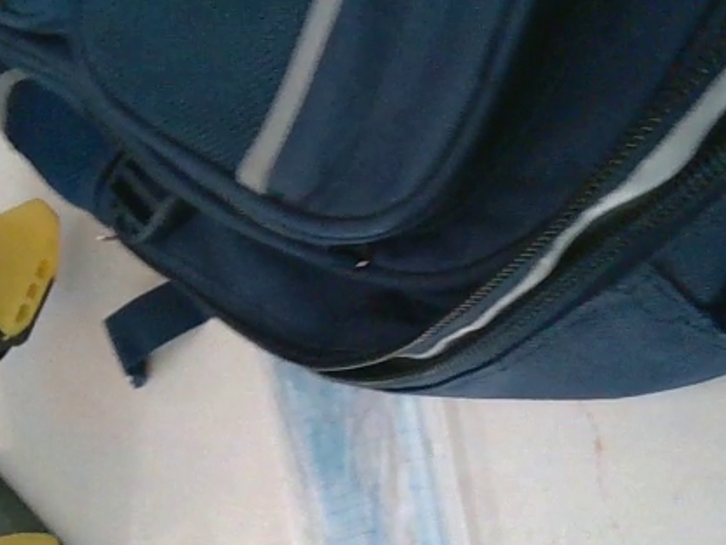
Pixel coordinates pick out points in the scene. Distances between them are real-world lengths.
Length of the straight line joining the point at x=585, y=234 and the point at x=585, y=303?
roughly 1.5cm
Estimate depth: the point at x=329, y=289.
roughly 19.7cm
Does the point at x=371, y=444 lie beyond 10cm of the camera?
yes
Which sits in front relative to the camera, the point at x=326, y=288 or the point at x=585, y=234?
the point at x=585, y=234
